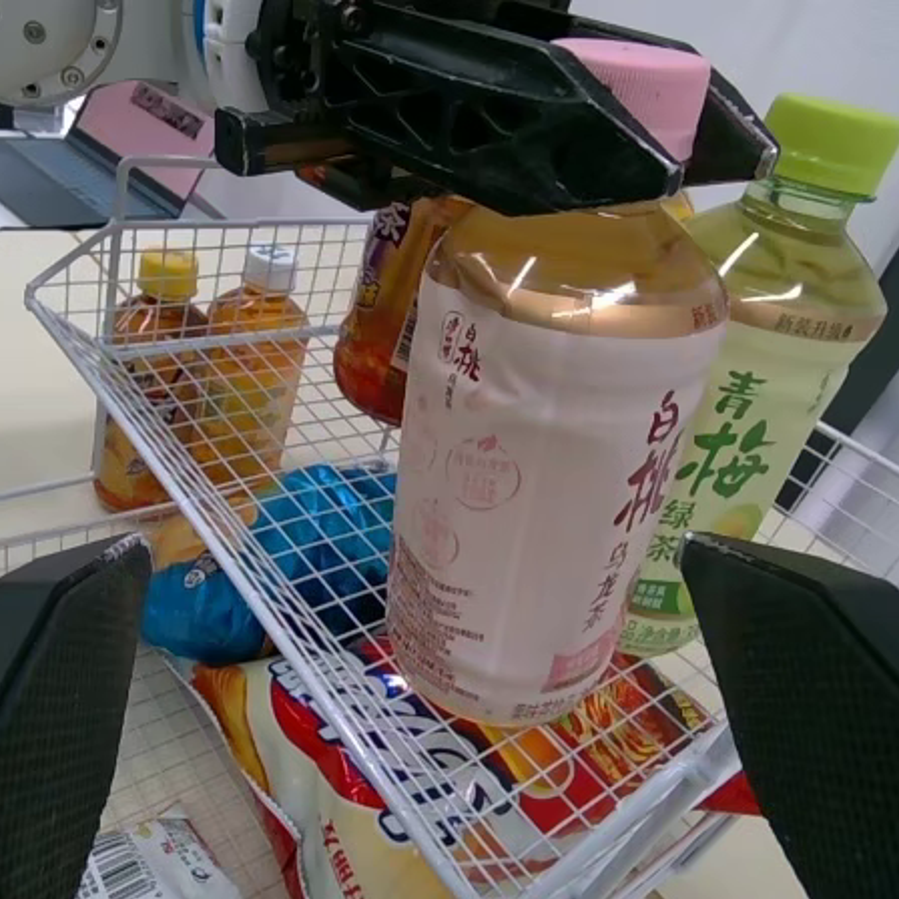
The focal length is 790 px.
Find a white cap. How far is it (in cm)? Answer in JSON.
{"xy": [269, 265], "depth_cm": 40.4}
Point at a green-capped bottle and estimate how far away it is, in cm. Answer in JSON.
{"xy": [805, 291], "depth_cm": 18.9}
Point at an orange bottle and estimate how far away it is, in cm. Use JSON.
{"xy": [163, 312], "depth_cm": 38.7}
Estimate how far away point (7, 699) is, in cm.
6.2
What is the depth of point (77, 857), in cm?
7.7
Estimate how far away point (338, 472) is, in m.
0.353
